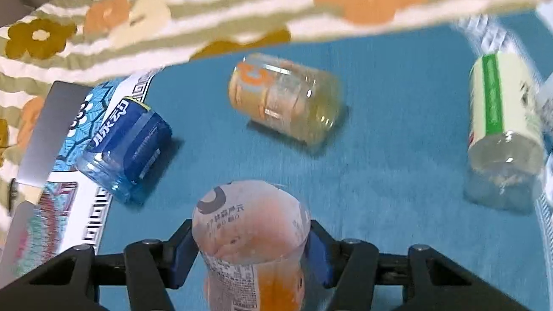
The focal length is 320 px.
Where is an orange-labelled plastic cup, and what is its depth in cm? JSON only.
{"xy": [251, 231], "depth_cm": 12.4}
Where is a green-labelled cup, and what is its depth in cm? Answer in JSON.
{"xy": [503, 128], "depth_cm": 15.2}
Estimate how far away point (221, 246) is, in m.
0.121
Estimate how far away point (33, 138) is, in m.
0.570
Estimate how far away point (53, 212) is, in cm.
32.6
